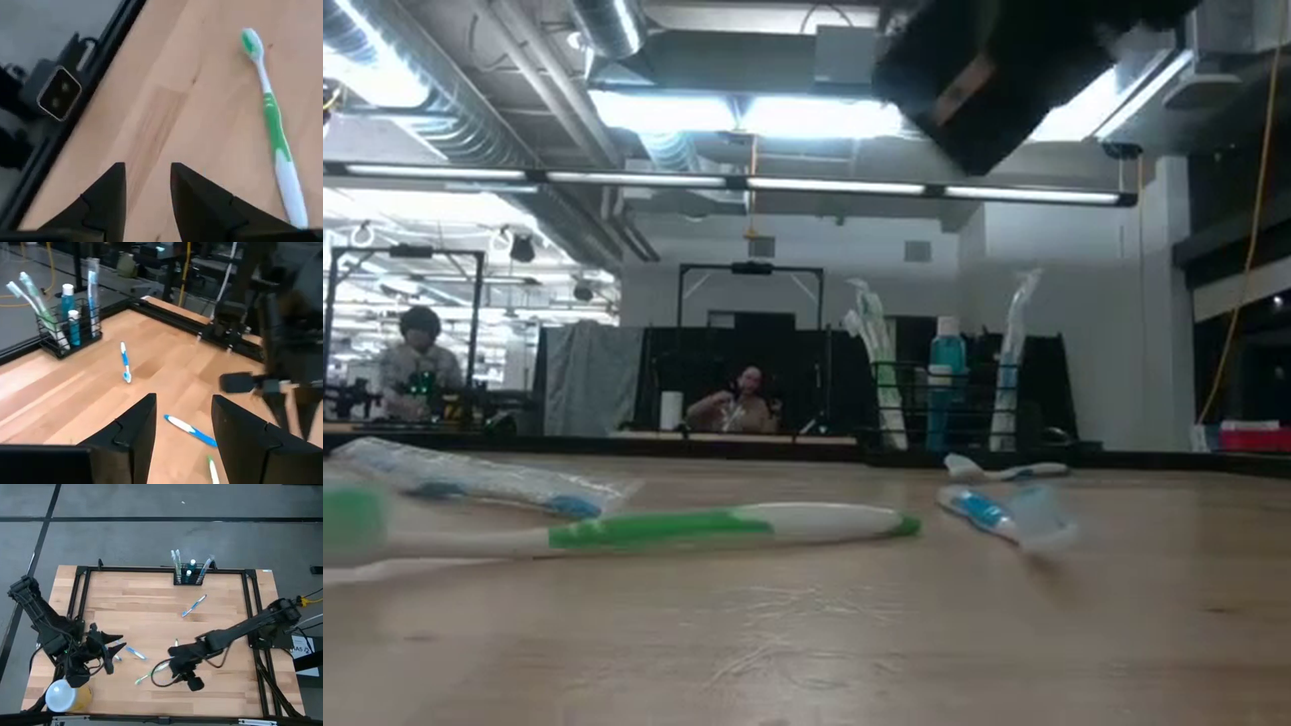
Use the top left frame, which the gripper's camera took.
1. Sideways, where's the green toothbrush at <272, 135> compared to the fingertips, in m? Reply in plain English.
Measured left/right from the fingertips, the green toothbrush at <272, 135> sits 0.109 meters to the right.
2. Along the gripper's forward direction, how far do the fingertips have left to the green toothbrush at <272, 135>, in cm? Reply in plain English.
Counting only the direction the gripper points, the green toothbrush at <272, 135> is ahead of the jaw tips by 10.5 centimeters.
